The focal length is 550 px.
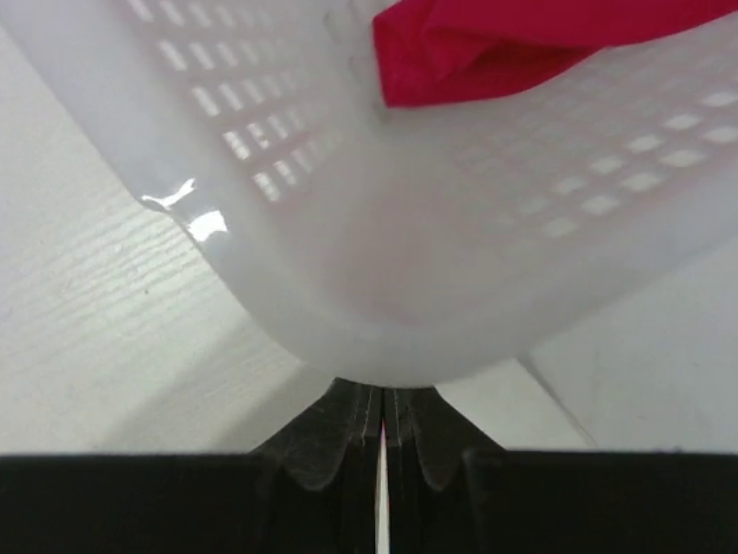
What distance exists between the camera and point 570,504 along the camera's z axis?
0.099 ft

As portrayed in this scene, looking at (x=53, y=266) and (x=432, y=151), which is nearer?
(x=432, y=151)

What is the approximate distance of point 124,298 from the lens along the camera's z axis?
21.4 centimetres

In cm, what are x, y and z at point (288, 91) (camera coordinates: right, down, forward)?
(-2.2, -5.2, 15.5)

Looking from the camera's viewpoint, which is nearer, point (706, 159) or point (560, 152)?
point (706, 159)

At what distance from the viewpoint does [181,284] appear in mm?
214

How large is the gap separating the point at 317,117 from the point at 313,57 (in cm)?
2.8

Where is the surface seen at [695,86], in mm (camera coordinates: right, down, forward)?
(83, -48, 137)

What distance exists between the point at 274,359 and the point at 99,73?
145 millimetres

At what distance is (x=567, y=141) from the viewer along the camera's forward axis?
0.15 metres

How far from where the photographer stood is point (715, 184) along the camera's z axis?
0.11 m

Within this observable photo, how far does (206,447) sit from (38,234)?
0.11m

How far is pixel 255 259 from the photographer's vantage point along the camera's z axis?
10.6 cm

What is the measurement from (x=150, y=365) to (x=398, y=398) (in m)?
0.15

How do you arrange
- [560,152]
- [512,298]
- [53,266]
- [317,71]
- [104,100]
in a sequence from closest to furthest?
[104,100] → [512,298] → [560,152] → [317,71] → [53,266]

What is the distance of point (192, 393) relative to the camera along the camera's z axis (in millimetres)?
226

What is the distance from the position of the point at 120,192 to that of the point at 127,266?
0.092ft

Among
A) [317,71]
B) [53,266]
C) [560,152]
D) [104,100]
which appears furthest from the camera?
[53,266]

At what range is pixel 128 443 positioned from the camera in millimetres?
231

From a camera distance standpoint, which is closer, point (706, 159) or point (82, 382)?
point (706, 159)

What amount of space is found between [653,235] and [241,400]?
173mm

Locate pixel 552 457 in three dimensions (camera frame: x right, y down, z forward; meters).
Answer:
(0.011, 0.011, 0.032)

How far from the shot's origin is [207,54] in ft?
0.40
